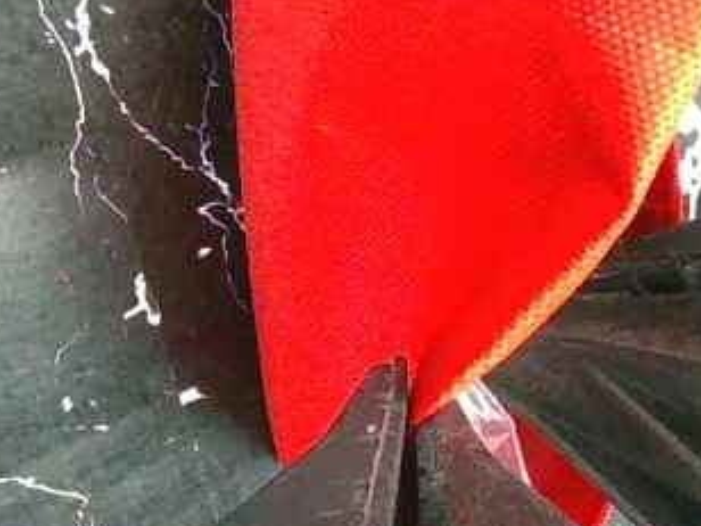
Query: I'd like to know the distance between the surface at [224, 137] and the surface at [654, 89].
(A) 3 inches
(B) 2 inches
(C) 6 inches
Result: (C) 6 inches
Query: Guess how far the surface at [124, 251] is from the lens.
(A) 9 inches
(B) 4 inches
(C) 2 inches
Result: (A) 9 inches
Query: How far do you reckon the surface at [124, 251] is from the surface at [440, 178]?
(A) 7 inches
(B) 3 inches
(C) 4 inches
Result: (C) 4 inches
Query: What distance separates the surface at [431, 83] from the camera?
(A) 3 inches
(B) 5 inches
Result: (B) 5 inches
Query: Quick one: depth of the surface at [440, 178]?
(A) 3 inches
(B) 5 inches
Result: (B) 5 inches
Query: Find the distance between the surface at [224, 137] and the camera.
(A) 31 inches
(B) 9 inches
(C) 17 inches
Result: (B) 9 inches
